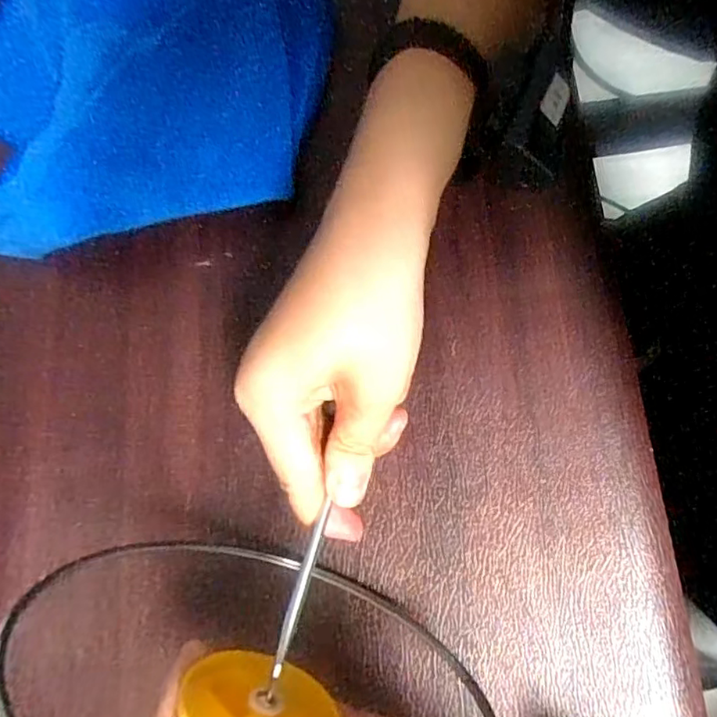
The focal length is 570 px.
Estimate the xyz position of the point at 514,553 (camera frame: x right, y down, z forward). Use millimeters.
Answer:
(81, 98, 283)

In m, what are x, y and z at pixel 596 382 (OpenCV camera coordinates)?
(0.131, 0.013, 0.293)

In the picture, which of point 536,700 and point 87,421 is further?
point 87,421

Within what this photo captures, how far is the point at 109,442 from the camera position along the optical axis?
1.085ft

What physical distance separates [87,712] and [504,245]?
30.1 cm

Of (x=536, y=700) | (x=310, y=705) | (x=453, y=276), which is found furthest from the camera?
(x=453, y=276)

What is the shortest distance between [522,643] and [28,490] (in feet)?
0.85

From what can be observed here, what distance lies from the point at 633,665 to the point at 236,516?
20.7 cm

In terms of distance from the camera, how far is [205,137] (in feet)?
1.06

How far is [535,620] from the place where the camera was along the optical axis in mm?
275

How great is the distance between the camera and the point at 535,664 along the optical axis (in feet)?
0.89

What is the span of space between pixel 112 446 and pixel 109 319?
6.9cm

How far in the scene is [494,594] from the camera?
0.28 meters

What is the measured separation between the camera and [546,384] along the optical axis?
11.72 inches

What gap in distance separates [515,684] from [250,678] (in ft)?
0.41

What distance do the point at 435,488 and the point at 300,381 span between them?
11.9 cm

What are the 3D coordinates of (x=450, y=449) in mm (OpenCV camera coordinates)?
(51, 47, 299)

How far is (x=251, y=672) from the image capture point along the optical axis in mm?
227

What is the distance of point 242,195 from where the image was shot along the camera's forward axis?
325mm

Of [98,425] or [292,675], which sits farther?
[98,425]

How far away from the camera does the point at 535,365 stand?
0.988 ft

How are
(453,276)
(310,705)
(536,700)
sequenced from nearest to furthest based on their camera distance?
(310,705), (536,700), (453,276)

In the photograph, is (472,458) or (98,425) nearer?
(472,458)
